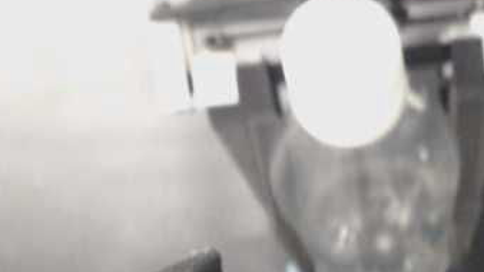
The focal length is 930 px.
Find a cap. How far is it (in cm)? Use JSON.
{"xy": [342, 65], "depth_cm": 24.4}
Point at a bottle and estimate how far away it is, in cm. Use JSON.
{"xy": [365, 159], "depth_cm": 29.1}
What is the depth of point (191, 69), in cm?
35.9
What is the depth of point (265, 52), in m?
0.360
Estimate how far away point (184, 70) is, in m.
0.357
